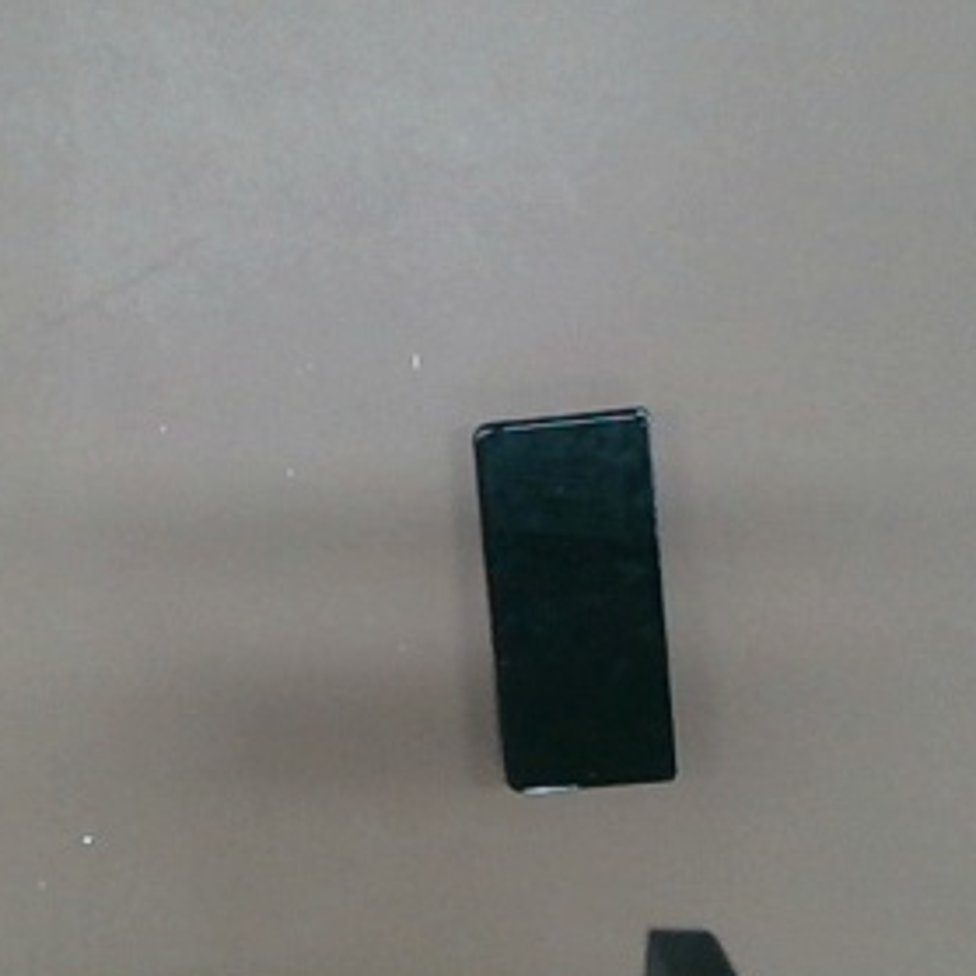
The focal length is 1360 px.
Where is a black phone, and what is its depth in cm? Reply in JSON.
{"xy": [568, 494], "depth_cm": 55.4}
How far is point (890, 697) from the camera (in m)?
0.569
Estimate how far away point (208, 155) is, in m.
0.547
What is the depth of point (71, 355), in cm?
55.9
